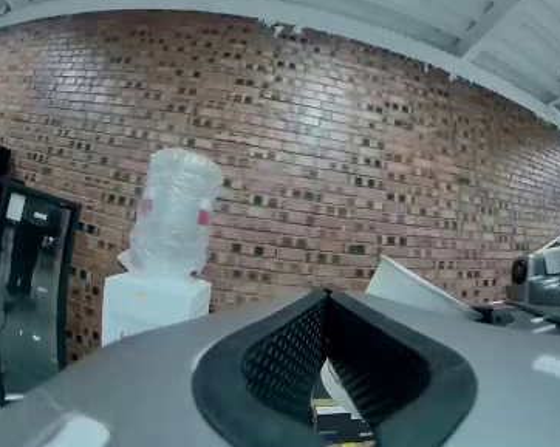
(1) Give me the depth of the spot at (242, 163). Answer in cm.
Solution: 112.2 cm
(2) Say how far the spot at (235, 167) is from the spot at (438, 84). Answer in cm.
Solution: 148.6 cm
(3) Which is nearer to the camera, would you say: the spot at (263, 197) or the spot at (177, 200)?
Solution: the spot at (177, 200)
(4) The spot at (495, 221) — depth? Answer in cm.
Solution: 114.9 cm
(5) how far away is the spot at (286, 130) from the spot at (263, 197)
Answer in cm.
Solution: 36.9 cm
